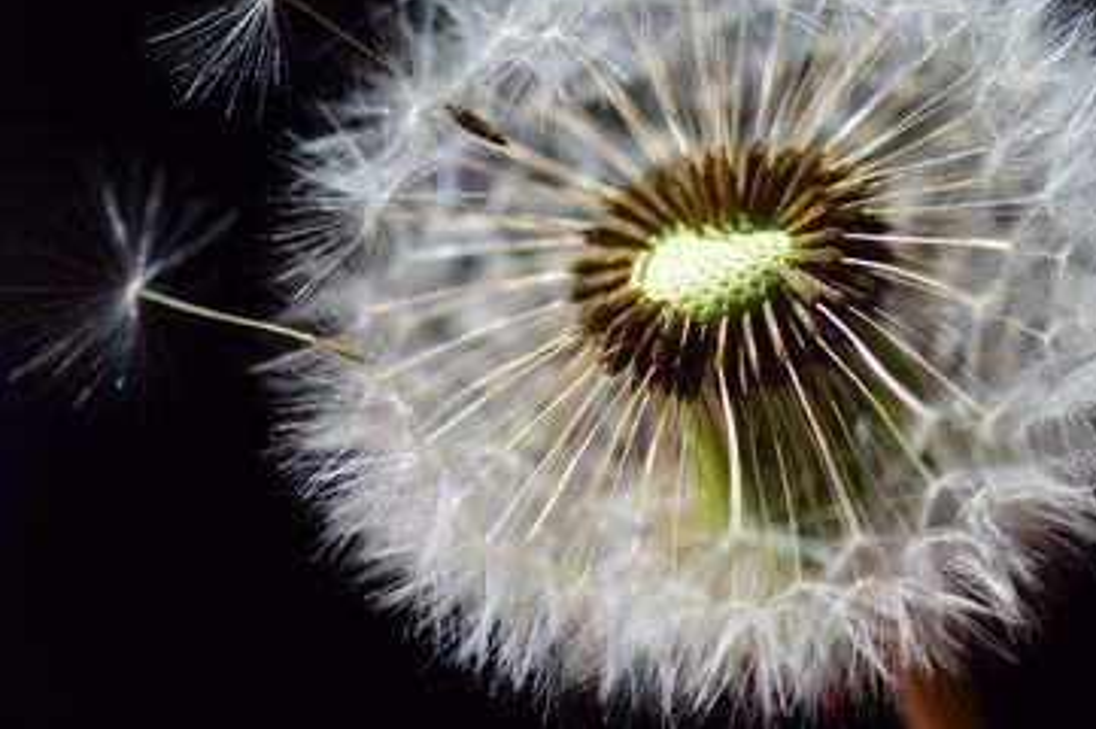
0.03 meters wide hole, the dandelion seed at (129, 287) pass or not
yes
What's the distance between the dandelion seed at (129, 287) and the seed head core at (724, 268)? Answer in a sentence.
The real-world distance between the dandelion seed at (129, 287) and the seed head core at (724, 268) is approximately 0.030 meters.
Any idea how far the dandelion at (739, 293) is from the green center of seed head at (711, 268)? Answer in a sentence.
The actual distance between the dandelion at (739, 293) and the green center of seed head at (711, 268) is close to 0.002 meters.
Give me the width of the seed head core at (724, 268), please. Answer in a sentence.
A gripper closing on the seed head core at (724, 268) needs an opening of about 0.015 meters.
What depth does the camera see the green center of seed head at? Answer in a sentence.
Looking through the camera, the green center of seed head is about 0.118 meters away.
